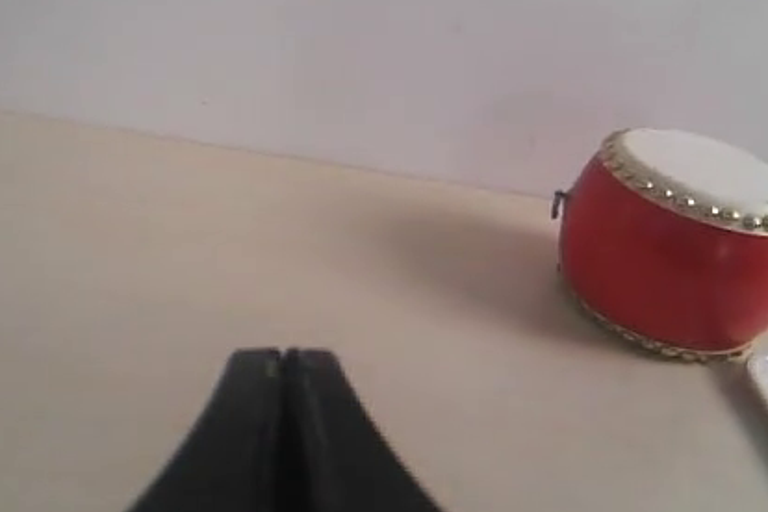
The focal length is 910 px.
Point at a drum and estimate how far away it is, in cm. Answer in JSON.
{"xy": [685, 242], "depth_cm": 50.9}
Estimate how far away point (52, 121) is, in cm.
68.6
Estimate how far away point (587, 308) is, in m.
0.568
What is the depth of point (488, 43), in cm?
66.1
